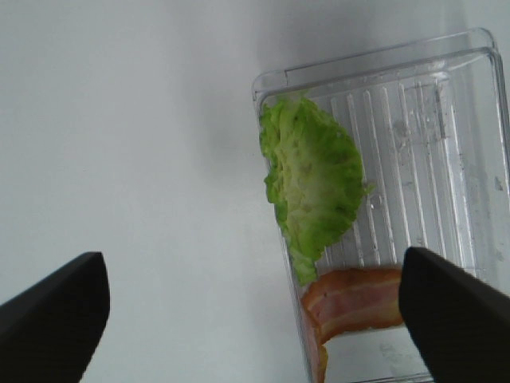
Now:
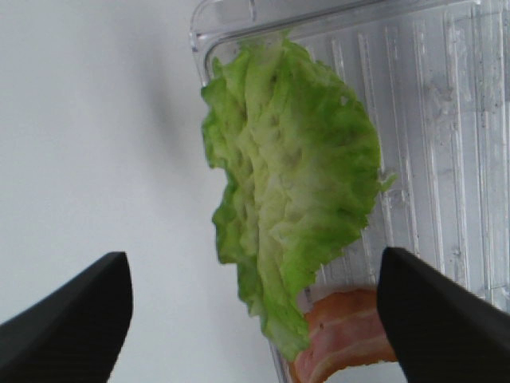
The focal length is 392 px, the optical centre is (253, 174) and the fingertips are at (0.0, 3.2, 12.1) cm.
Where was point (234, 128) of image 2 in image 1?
[274, 142]
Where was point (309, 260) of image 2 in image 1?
[316, 242]
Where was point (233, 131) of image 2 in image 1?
[273, 143]
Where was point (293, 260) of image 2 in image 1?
[306, 239]
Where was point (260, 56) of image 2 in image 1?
[288, 105]
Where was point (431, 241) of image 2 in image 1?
[401, 232]
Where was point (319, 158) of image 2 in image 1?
[323, 171]
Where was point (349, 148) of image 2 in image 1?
[342, 164]
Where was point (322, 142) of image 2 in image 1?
[324, 161]
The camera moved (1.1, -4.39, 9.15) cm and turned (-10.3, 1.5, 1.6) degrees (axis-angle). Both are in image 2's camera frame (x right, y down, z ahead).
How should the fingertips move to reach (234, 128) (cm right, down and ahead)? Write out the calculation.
In image 1: (274, 142)
Lens distortion: small
Without the rotation = (274, 142) rotated by (10.3, -1.5, -1.6) degrees = (262, 69)
Disparity in y = 69 - 128 = -59 px
Pixels from centre = 69 - 174 = -105 px
Depth = (focal length · move down - pixels from centre · move ahead) / disparity = (392 · (-4.39) - (-105) · 9.15) / (-59) = (-1720.88 - (-960.75)) / (-59) = -760.13 / (-59) = 12.9 cm
Right of the camera = (x - centre x) · depth / focal length = (234 - 253) · 12.9 / 392 = -0.6 cm
Down from the camera = (y - centre y) · depth / focal length = (128 - 174) · 12.9 / 392 = -1.5 cm
From the fingertips = (right, down, depth) - fingertips = (-0.6, -1.5, 12.9) - (0.0, 3.2, 12.1) = (-0.6, -4.7, 0.8) cm
Between the fingers? no
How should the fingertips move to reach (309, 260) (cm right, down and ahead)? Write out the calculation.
In image 1: (316, 242)
Lens distortion: small
Without the rotation = (316, 242) rotated by (10.3, -1.5, -1.6) degrees = (306, 169)
Disparity in y = 169 - 260 = -91 px
Pixels from centre = 169 - 174 = -5 px
Depth = (focal length · move down - pixels from centre · move ahead) / disparity = (392 · (-4.39) - (-5) · 9.15) / (-91) = (-1720.88 - (-45.75)) / (-91) = -1675.13 / (-91) = 18.4 cm
Right of the camera = (x - centre x) · depth / focal length = (309 - 253) · 18.4 / 392 = 2.6 cm
Down from the camera = (y - centre y) · depth / focal length = (260 - 174) · 18.4 / 392 = 4.0 cm
From the fingertips = (right, down, depth) - fingertips = (2.6, 4.0, 18.4) - (0.0, 3.2, 12.1) = (2.6, 0.8, 6.3) cm
Between the fingers? no
